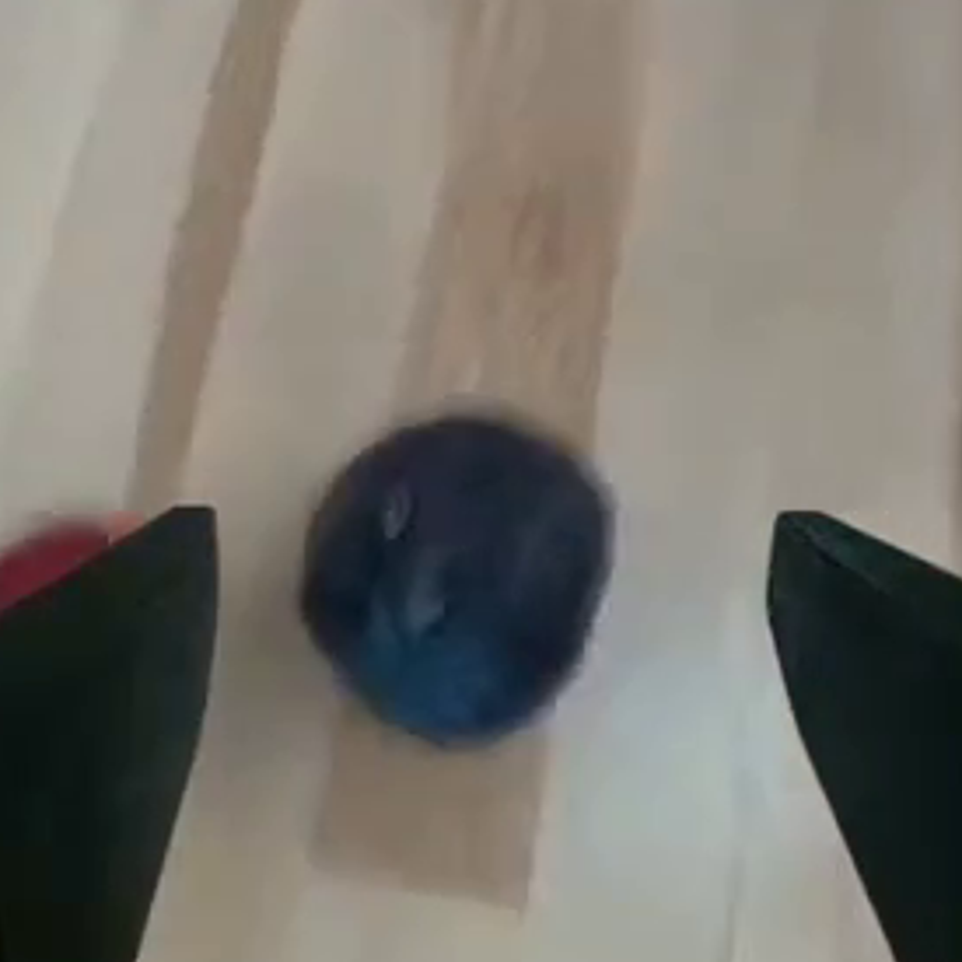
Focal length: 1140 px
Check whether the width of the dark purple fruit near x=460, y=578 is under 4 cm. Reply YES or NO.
NO
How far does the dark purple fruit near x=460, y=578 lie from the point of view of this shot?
Around 20.0 cm
